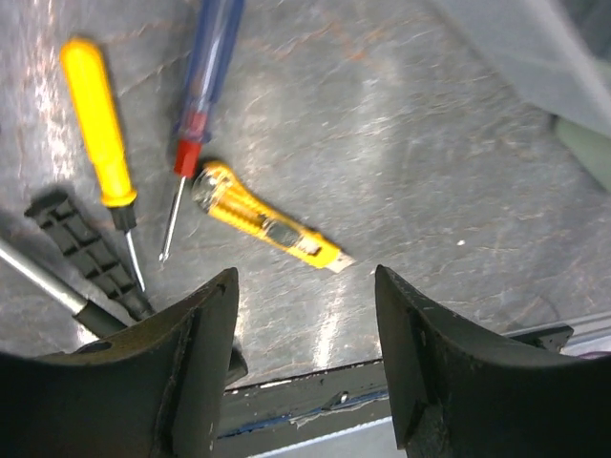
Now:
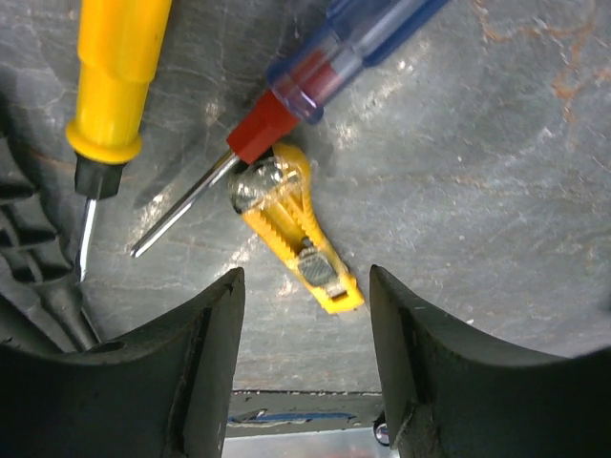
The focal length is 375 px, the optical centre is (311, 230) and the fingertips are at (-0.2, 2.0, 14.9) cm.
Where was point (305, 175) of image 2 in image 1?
[231, 173]
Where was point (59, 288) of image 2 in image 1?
[133, 297]
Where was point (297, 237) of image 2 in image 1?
[254, 215]
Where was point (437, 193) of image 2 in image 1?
[330, 151]
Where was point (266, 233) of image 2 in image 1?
[230, 219]
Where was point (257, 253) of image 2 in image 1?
[240, 240]
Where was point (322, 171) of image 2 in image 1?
[244, 169]
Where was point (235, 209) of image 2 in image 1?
[204, 211]
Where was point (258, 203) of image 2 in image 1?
[212, 201]
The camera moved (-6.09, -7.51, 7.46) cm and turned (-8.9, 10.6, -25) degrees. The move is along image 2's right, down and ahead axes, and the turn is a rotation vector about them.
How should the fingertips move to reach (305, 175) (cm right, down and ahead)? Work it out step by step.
Same point in image 1: (231, 173)
Lens distortion: small
Without the rotation = (231, 173) rotated by (8.9, -10.6, 25) degrees = (200, 61)
Shift in y = 61 - 175 = -114 px
Pixels from centre = 61 - 230 = -169 px
Depth = (focal length × move down - pixels from centre × move ahead) / shift = (375 × (-7.51) - (-169) × 7.46) / (-114) = (-2816.25 - (-1260.74)) / (-114) = -1555.51 / (-114) = 13.6 cm
Right of the camera = (x - centre x) × depth / focal length = (305 - 311) × 13.6 / 375 = -0.2 cm
Down from the camera = (y - centre y) × depth / focal length = (175 - 230) × 13.6 / 375 = -2.0 cm
Offset = (right, down, depth) - fingertips = (-0.2, -2.0, 13.6) - (-0.2, 2.0, 14.9) = (0.0, -4.0, -1.3) cm
Between the fingers? no
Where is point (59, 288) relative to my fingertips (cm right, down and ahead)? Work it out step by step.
Same point in image 1: (133, 297)
Lens distortion: small
Without the rotation = (133, 297) rotated by (8.9, -10.6, 25) degrees = (40, 137)
Shift in y = 137 - 288 = -151 px
Pixels from centre = 137 - 230 = -93 px
Depth = (focal length × move down - pixels from centre × move ahead) / shift = (375 × (-7.51) - (-93) × 7.46) / (-151) = (-2816.25 - (-693.78)) / (-151) = -2122.47 / (-151) = 14.1 cm
Right of the camera = (x - centre x) × depth / focal length = (59 - 311) × 14.1 / 375 = -9.5 cm
Down from the camera = (y - centre y) × depth / focal length = (288 - 230) × 14.1 / 375 = 2.2 cm
Offset = (right, down, depth) - fingertips = (-9.5, 2.2, 14.1) - (-0.2, 2.0, 14.9) = (-9.3, 0.2, -0.8) cm
Between the fingers? no
